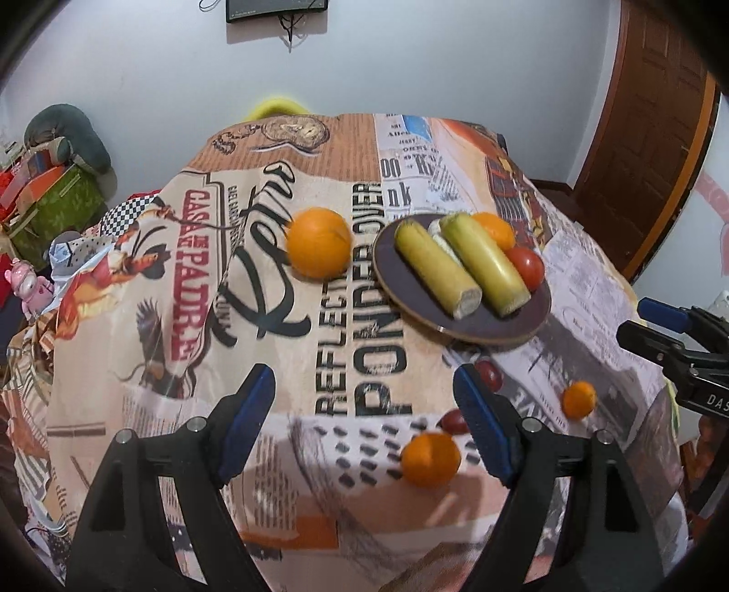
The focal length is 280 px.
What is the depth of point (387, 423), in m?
0.18
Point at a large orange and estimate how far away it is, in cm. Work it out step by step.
Position in the image: (317, 235)
Endpoints: (318, 207), (318, 279)
Size in pixels = 279 - 207 = 72 px
Physical size ≈ 6.7 cm
Depth = focal length × physical size / size in pixels = 280 × 6.7 / 72 = 26.1 cm
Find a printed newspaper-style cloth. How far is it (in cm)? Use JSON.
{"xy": [196, 294], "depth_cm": 23.3}
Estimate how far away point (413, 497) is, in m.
0.14
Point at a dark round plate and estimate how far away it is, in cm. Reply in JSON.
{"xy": [484, 327], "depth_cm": 22.7}
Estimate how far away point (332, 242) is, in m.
0.24
